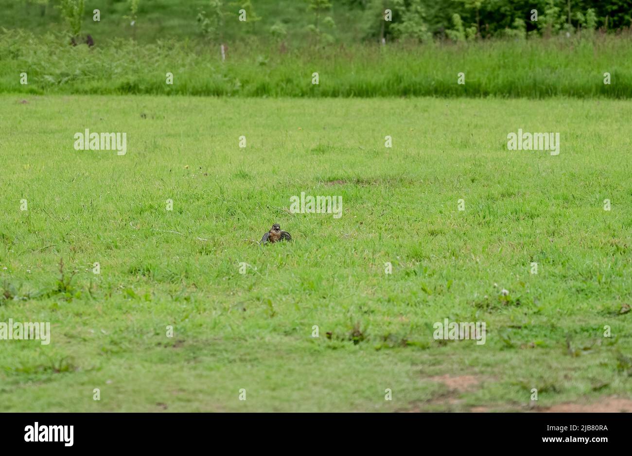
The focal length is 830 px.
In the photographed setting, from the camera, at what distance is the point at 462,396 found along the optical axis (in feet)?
16.8

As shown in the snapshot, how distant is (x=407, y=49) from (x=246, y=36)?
7.89 m

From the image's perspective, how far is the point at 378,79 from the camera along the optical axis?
18578 millimetres

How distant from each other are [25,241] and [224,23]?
20.6m

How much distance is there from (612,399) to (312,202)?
16.3ft

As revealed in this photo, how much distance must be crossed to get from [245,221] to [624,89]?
11.6 m

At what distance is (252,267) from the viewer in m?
7.46

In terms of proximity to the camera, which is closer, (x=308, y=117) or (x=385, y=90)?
(x=308, y=117)

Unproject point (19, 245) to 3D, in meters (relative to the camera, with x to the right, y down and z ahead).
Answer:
(-2.92, 0.17, 8.16)

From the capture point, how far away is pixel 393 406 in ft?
16.5

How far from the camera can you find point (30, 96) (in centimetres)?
1812

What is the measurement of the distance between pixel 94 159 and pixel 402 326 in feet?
23.6

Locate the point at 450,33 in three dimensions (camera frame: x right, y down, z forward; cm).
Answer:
(402, -578, 2469)

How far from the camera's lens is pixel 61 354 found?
18.8 feet

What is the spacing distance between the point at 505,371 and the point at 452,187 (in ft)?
16.4

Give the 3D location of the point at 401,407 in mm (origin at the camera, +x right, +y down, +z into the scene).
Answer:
(516, 1086, 5016)

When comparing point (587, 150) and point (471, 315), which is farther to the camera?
point (587, 150)

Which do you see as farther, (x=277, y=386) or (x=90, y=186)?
(x=90, y=186)

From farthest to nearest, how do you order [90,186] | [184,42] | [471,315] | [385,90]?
1. [184,42]
2. [385,90]
3. [90,186]
4. [471,315]

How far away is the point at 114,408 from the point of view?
16.3ft

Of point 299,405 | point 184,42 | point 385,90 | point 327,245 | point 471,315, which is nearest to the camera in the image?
point 299,405

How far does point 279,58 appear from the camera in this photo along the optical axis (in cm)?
1998

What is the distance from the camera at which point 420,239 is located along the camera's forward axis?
27.1 ft
